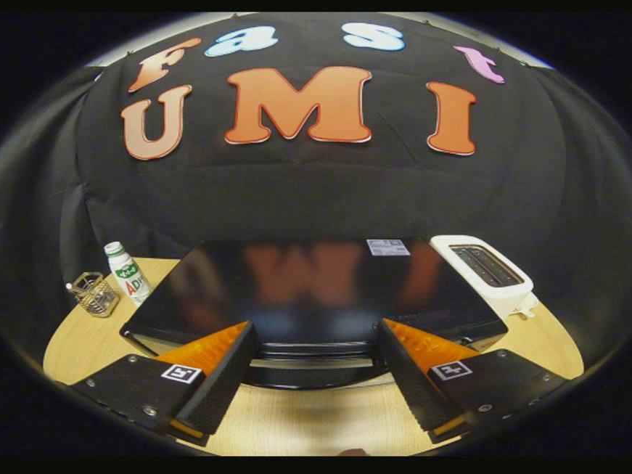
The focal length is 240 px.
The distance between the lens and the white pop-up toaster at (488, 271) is 34 centimeters.
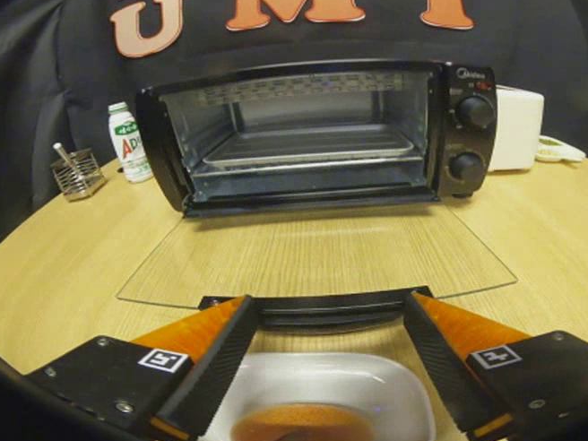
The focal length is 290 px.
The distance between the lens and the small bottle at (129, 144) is 46 centimeters.
